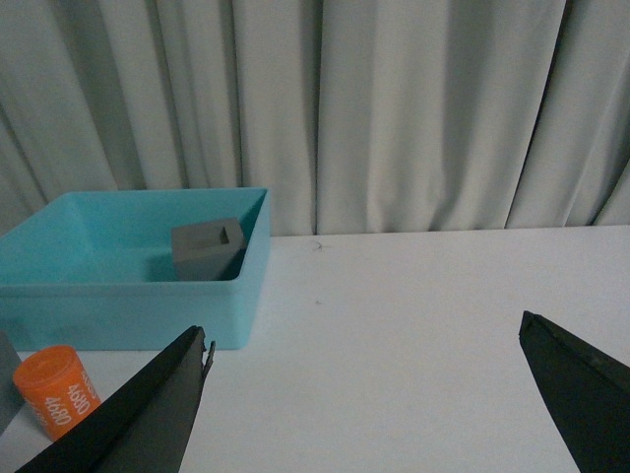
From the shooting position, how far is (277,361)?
1.426ft

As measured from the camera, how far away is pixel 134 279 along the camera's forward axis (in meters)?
0.57

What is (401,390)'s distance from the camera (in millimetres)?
398

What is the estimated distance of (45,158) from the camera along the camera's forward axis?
574 mm

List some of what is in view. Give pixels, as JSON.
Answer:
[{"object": "box", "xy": [129, 309]}]

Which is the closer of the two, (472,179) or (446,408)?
(446,408)

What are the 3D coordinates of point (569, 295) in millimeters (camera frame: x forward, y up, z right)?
(519, -72, 339)

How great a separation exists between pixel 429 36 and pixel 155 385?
0.55 m

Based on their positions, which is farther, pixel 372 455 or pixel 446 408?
pixel 446 408

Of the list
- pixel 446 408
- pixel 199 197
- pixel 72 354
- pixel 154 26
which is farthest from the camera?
pixel 199 197

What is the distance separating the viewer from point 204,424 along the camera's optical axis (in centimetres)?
37.1

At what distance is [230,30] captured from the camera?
499 millimetres

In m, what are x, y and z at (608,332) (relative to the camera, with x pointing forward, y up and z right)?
(0.459, -0.108, 0.347)

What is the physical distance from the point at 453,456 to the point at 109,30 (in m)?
0.60

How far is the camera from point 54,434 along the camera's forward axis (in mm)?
346

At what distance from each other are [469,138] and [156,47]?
1.482 ft

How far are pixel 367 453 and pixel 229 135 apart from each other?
0.44 metres

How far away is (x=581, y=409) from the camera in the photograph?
0.264 feet
